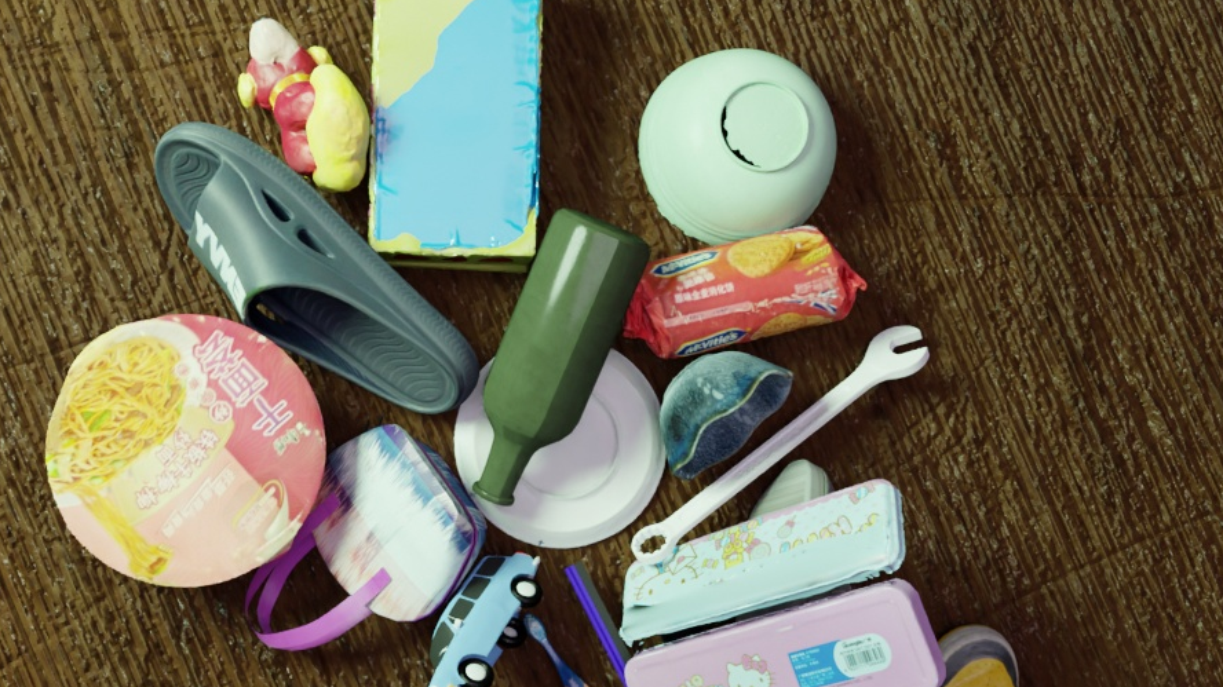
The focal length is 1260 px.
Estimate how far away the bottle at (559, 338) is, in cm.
87.0
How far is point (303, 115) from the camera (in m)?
0.846
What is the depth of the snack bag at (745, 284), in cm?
91.2
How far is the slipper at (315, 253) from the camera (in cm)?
85.2
